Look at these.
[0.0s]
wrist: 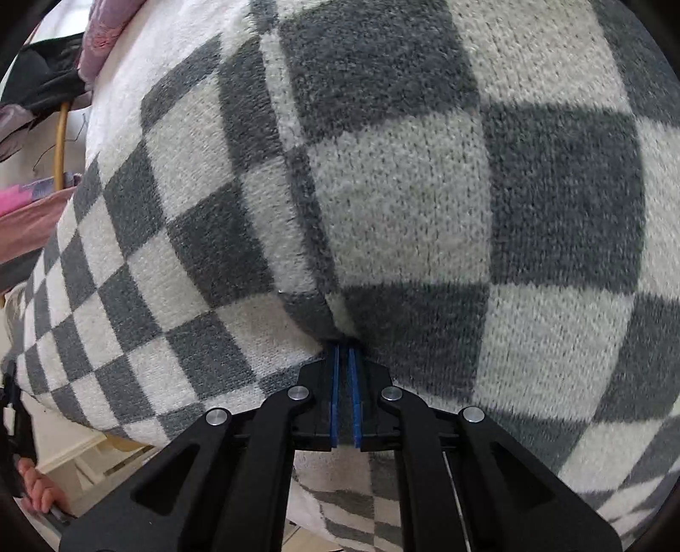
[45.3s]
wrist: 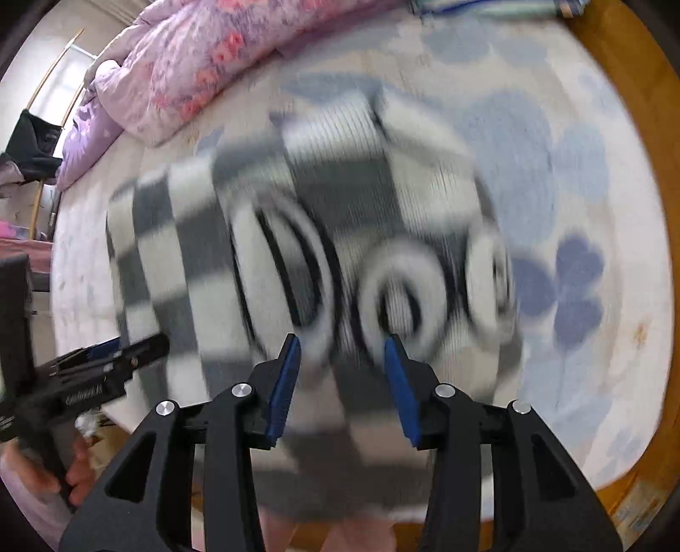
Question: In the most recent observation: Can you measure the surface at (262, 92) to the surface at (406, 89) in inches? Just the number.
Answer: 8.8

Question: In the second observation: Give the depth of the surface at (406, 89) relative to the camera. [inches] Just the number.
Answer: 10.5

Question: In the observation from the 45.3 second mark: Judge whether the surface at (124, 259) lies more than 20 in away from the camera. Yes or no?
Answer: No

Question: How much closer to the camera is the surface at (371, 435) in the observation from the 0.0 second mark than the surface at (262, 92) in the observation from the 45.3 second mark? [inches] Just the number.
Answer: 11.0

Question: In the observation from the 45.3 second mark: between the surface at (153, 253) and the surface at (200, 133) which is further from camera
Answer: surface at (200, 133)

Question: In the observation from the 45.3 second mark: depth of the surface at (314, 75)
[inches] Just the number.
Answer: 12.0

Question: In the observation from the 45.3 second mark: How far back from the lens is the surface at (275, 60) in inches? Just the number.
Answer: 13.0

